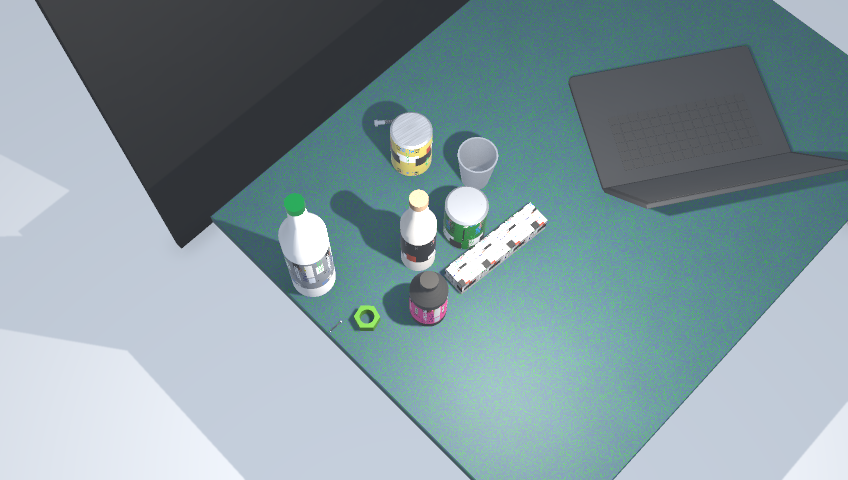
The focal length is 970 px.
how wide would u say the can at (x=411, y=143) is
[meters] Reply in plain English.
To fit around the can at (x=411, y=143), the fingers should spread 0.07 metres.

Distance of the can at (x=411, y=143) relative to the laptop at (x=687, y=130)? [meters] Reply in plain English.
Taking depth into account, the laptop at (x=687, y=130) and the can at (x=411, y=143) are 0.53 metres apart.

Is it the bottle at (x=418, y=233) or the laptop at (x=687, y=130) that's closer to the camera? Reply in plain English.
Of the two, the bottle at (x=418, y=233) and the laptop at (x=687, y=130), the one nearest the camera is the bottle.

